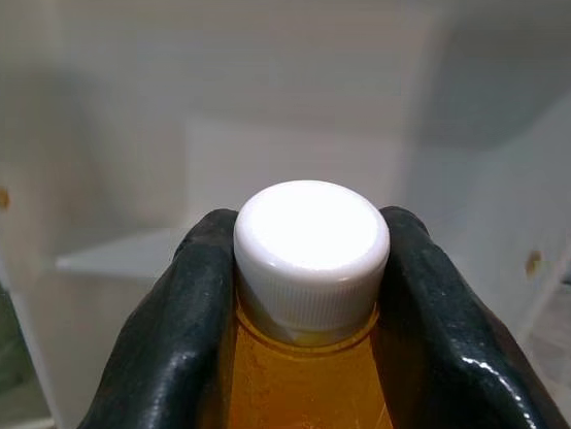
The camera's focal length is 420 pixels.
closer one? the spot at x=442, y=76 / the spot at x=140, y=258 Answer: the spot at x=442, y=76
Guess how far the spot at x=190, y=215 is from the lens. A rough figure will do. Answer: That's 32 centimetres.
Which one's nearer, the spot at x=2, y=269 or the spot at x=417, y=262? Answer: The spot at x=417, y=262 is closest.
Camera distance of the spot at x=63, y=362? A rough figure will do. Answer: Somewhere near 33 centimetres.
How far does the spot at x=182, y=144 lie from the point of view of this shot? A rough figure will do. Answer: The camera is 29 centimetres from the spot at x=182, y=144.
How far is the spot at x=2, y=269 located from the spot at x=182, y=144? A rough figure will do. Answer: That's roughly 14 centimetres.
